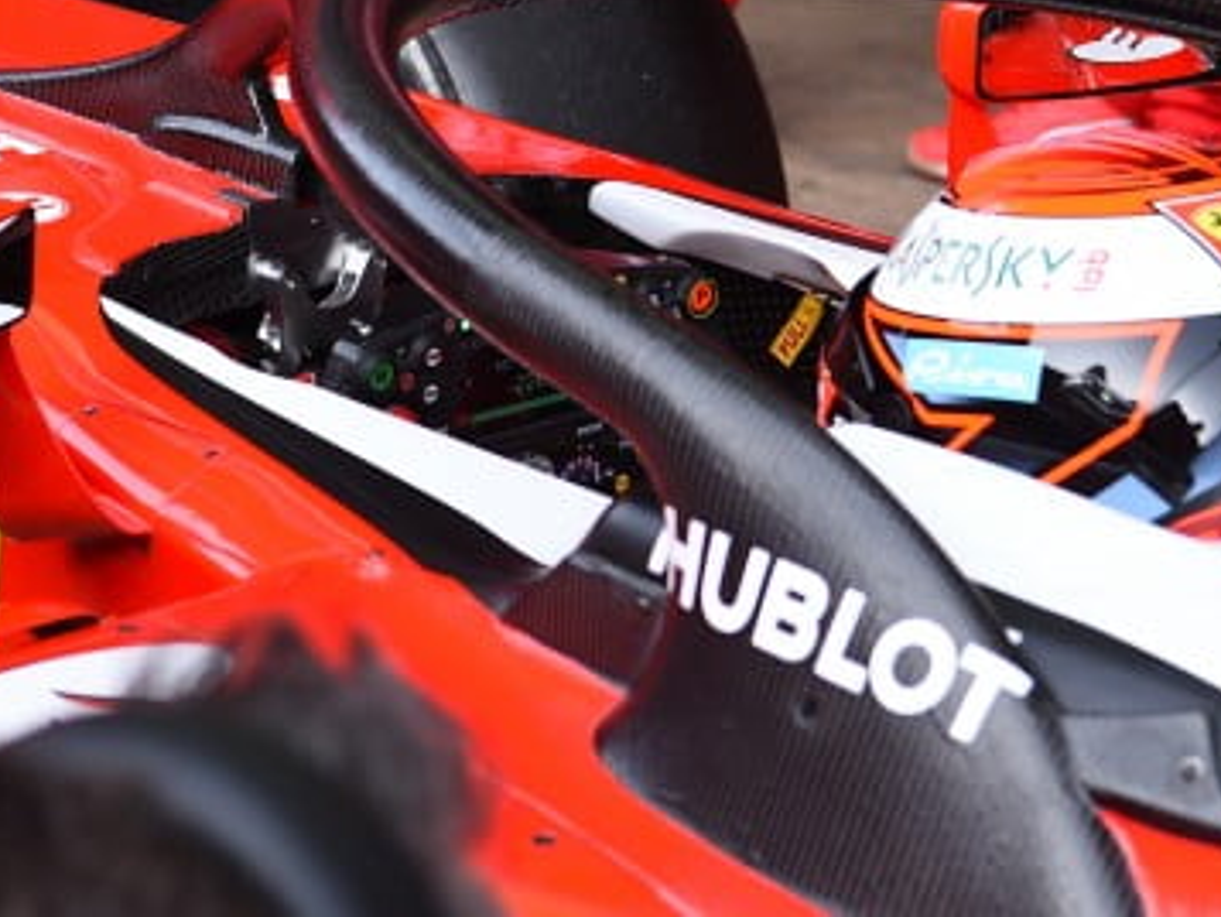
Q: Distance of the racing helmet from the lens?
1. 5.13 metres
2. 2.67 metres
A: 2.
Q: For the spot at (877, 35) and the spot at (299, 473), which is farther from the camera?
1. the spot at (299, 473)
2. the spot at (877, 35)
A: 2.
Q: How far back from the lens is the sponsor decal located at (832, 631)?
1. 2.46 metres
2. 5.11 metres
A: 1.
Q: What is the direct line distance between the spot at (877, 35) and the sponsor decal located at (832, 631)?
1. 4.33 metres
2. 2.92 metres
A: 2.
